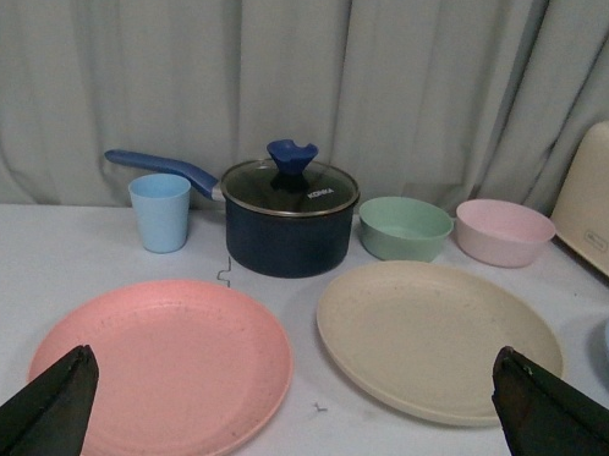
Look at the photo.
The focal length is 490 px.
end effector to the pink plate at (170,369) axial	0.254 m
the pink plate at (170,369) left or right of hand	left
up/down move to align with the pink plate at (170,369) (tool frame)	0.250 m down
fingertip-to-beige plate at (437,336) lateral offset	0.188 m right
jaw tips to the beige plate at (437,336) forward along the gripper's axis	0.299 m
